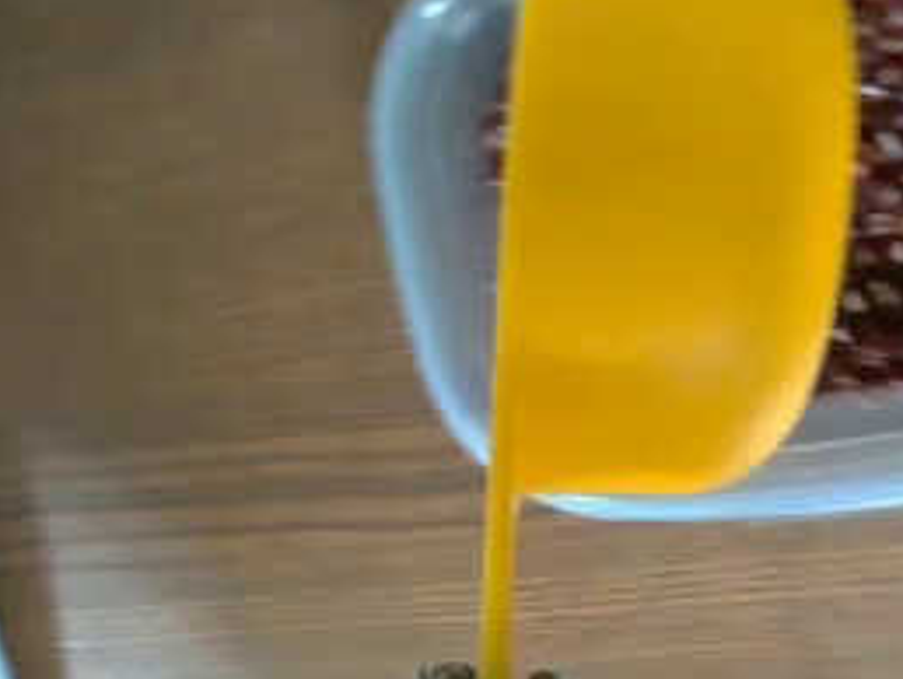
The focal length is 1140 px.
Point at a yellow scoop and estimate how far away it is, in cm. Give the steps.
Location: (684, 99)
Endpoints: (499, 287), (830, 313)
Size in the image = √((830 - 499)² + (313 - 287)²) = 332 px
Real size ≈ 3.1 cm
Depth = focal length · real size / size in the image = 1140 · 3.1 / 332 = 10.6 cm
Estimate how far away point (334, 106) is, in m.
0.306
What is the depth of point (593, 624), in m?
0.300
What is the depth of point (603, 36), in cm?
9.9
